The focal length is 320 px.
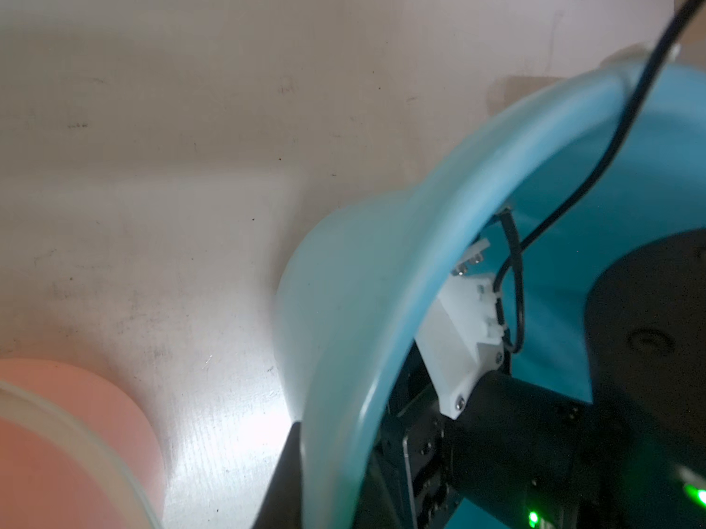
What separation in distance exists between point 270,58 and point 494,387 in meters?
0.25

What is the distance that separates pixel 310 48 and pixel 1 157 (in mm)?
219

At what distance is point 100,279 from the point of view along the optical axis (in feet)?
0.65

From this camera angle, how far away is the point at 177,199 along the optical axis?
0.700ft

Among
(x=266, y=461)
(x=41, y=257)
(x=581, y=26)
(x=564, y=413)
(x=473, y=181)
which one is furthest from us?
(x=581, y=26)

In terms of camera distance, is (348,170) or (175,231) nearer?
(175,231)

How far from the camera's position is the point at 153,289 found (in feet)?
0.69

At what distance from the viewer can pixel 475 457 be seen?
0.15 meters

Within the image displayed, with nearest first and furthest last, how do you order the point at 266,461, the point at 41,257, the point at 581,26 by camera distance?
the point at 41,257, the point at 266,461, the point at 581,26

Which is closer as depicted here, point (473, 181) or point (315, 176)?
point (473, 181)

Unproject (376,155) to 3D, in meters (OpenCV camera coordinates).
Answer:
(0.019, -0.088, 0.271)

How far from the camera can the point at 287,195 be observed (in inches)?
9.56

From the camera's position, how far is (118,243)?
0.20m

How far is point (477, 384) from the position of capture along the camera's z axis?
0.546 ft

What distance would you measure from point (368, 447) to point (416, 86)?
288 millimetres

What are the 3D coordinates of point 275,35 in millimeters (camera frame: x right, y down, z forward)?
(-61, -164, 234)

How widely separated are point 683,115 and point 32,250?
0.988ft

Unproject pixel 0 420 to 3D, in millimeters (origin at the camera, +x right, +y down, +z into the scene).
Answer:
(-123, 51, 100)

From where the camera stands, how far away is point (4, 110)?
0.17 metres

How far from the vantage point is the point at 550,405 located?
0.492 feet

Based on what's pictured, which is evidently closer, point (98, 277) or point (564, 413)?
point (564, 413)

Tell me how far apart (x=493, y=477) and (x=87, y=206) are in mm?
273

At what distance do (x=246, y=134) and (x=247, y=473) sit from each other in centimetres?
24.5
